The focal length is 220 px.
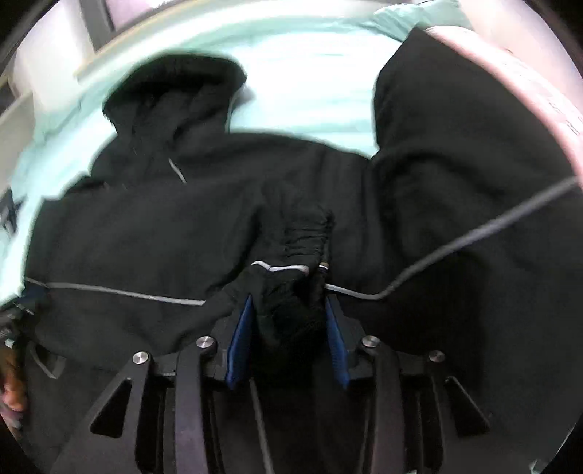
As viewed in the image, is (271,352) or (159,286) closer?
(271,352)

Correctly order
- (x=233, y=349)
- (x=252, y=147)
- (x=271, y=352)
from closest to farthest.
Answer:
1. (x=233, y=349)
2. (x=271, y=352)
3. (x=252, y=147)

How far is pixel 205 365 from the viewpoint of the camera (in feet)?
0.220

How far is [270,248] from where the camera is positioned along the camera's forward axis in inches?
5.62

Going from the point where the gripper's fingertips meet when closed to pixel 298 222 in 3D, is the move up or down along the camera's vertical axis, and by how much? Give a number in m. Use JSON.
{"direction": "up", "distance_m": 0.050}

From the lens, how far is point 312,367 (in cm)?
11.4

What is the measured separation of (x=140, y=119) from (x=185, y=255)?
29.4 cm

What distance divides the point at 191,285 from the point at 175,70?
349 millimetres

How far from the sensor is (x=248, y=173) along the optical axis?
0.188 meters

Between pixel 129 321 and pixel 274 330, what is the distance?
12.8 centimetres

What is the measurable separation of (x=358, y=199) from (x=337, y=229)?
30 mm

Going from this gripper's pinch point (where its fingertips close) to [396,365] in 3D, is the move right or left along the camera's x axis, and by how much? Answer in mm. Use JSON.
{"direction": "right", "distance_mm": 35}

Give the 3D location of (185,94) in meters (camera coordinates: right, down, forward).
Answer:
(-0.175, -0.251, 0.288)

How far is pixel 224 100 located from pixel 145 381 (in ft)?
1.067

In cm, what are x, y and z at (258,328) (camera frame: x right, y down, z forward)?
(-1.6, 4.3, 10.8)

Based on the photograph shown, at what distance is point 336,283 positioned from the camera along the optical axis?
0.131m

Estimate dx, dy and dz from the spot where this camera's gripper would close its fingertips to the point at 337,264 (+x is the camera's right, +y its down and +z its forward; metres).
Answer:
(0.029, -0.024, 0.006)

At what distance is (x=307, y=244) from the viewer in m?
0.134

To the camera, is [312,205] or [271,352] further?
[312,205]

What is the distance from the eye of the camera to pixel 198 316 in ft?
0.422

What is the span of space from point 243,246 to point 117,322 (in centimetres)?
13.2

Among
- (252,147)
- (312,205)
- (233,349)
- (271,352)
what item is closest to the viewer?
(233,349)

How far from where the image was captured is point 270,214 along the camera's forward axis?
155 millimetres

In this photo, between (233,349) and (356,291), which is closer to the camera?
(233,349)

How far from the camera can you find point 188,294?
0.480ft

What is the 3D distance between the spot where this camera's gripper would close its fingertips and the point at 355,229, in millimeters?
64

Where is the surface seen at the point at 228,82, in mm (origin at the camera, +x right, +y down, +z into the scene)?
(-91, -240, 265)
